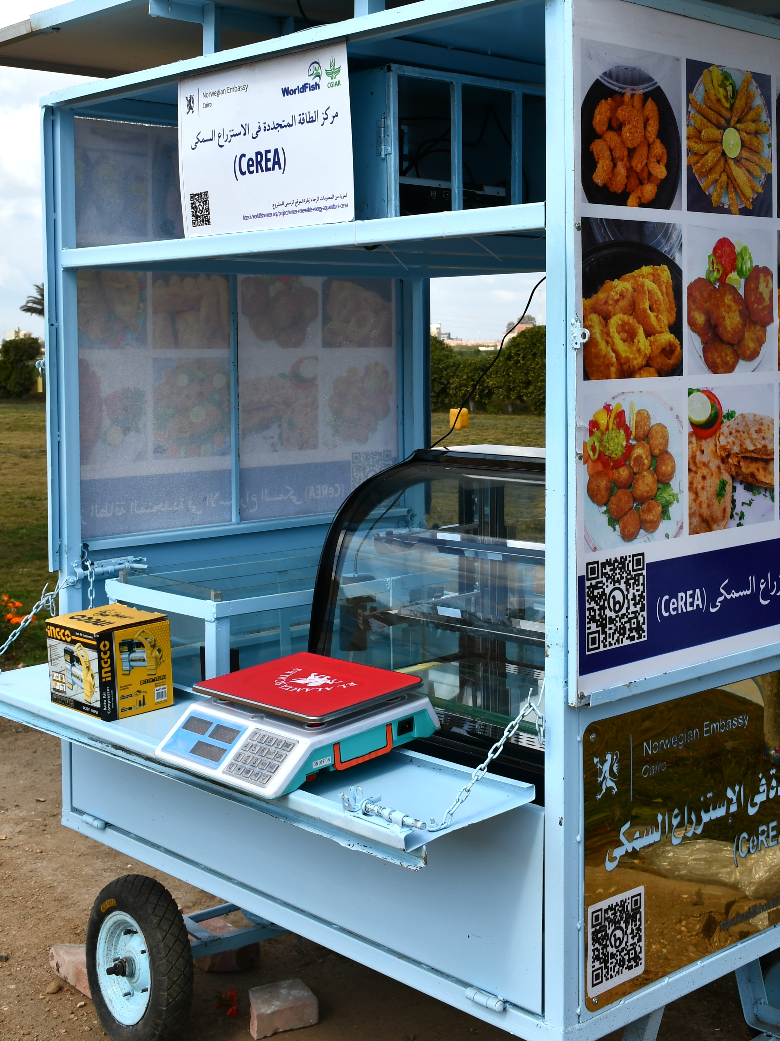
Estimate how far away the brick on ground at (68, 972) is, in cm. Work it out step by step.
Edge pixels: (81, 944), (87, 997)
Actual span ~ 20.2 cm
Span in the image = sqrt((87 - 81)**2 + (997 - 944)**2) = 53 px
Focal length ~ 1270 px
Depth = focal length * actual span / span in the image = 1270 * 20.2 / 53 = 484.0 cm
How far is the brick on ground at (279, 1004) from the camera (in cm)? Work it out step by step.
Edge pixels: (250, 1014), (317, 998)
Actual span ~ 24.1 cm
Span in the image = sqrt((317 - 250)**2 + (1014 - 998)**2) = 69 px
Depth = focal length * actual span / span in the image = 1270 * 24.1 / 69 = 443.6 cm
